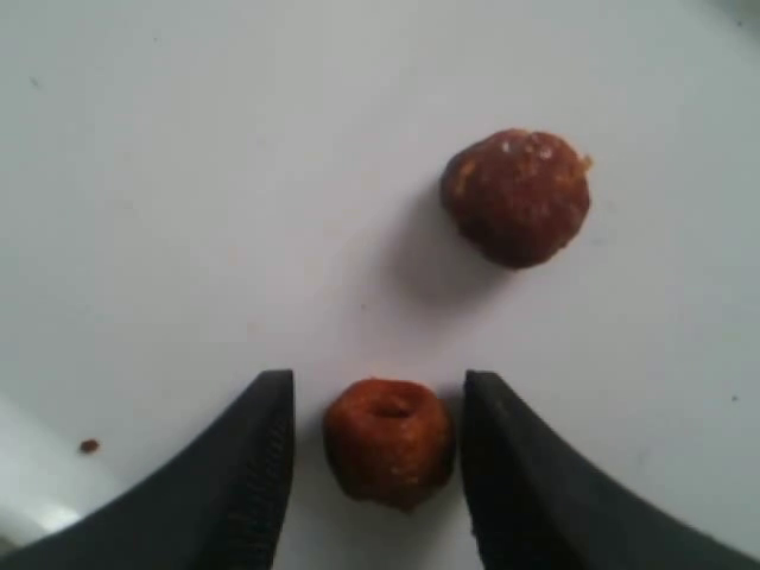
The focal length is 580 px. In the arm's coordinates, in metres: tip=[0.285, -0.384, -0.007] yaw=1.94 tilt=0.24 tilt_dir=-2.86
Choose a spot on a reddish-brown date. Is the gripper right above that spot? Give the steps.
Reddish-brown date: pixel (391, 443)
Going straight down, the gripper lands at: (385, 413)
Gap right in the image ≈ 0.001 m
Gap up in the image ≈ -0.001 m
Image right, in the arm's axes = (cos(yaw), sin(yaw)) = (cos(1.94), sin(1.94)) = (-0.361, 0.933)
Image up, in the arm's axes = (-sin(yaw), cos(yaw)) = (-0.933, -0.361)
Move = gap right · image right + gap up · image up = 0.001 · (-0.361, 0.933) + (-0.001) · (-0.933, -0.361) = (0.001, 0.001) m
Target = tip + move = (0.285, -0.384) + (0.001, 0.001) = (0.286, -0.383) m
Distance to move = √(0.001² + 0.001²) = 0.001 m
Lined up (within 0.02 m)? 0.001 < 0.02, so yes
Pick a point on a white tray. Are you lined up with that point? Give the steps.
White tray: pixel (179, 178)
Going straight down, the gripper lands at: (385, 413)
Gap right in the image ≈ -0.044 m
Gap up in the image ≈ 0.047 m
Image right, in the arm's axes = (cos(yaw), sin(yaw)) = (cos(1.94), sin(1.94)) = (-0.361, 0.933)
Image up, in the arm's axes = (-sin(yaw), cos(yaw)) = (-0.933, -0.361)
Move = gap right · image right + gap up · image up = -0.044 · (-0.361, 0.933) + 0.047 · (-0.933, -0.361) = (-0.028, -0.058) m
Target = tip + move = (0.285, -0.384) + (-0.028, -0.058) = (0.257, -0.442) m
Distance to move = √((-0.028)² + (-0.058)²) = 0.064 m
Lined up (within 0.02 m)? 0.064 ≥ 0.02, so no
